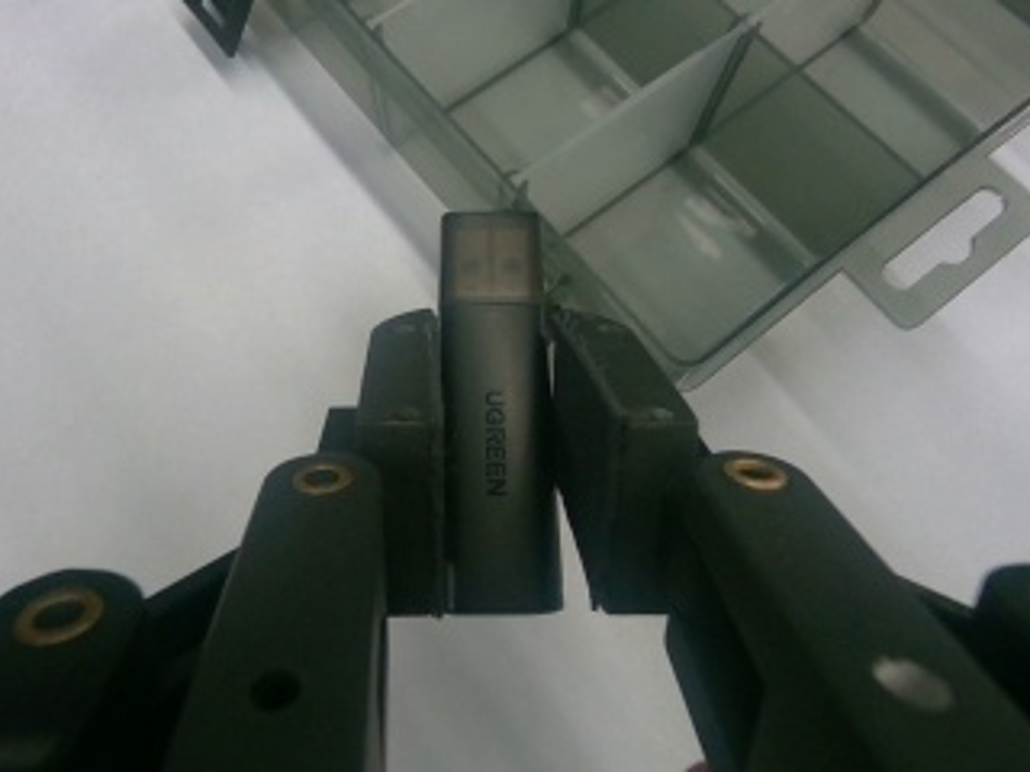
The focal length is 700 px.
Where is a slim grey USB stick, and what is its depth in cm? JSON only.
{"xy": [500, 503], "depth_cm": 9.4}
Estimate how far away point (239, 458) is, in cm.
16.2
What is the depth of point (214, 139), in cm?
18.7
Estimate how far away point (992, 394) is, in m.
0.162
